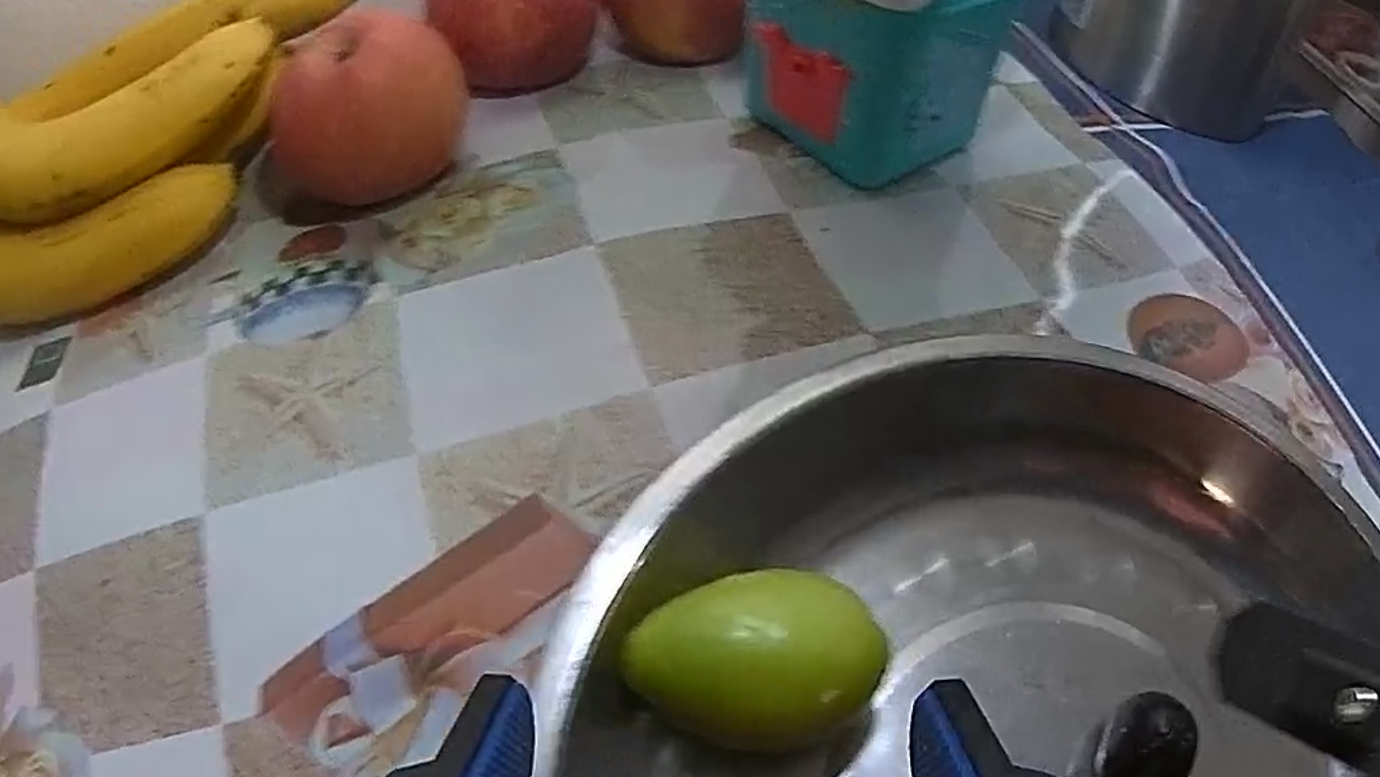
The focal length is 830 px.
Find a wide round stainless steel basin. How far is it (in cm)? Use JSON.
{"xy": [1048, 519], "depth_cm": 21.3}
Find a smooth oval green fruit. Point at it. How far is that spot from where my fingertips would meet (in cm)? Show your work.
Where the fingertips would meet: pixel (711, 689), depth ~ 13.1 cm
Smooth oval green fruit: pixel (755, 658), depth ~ 15.8 cm
Forward = object depth - fingertip depth = 15.8 - 13.1 = 2.7 cm
Right of the fingertips ~ 0.8 cm
Down from the fingertips ~ 0.1 cm
Total distance = sqrt(forward**2 + right**2 + down**2) = sqrt(2.7**2 + 0.8**2 + 0.1**2) = 2.8 cm
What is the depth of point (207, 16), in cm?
24.6
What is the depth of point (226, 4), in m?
0.25
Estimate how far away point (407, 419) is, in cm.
22.5
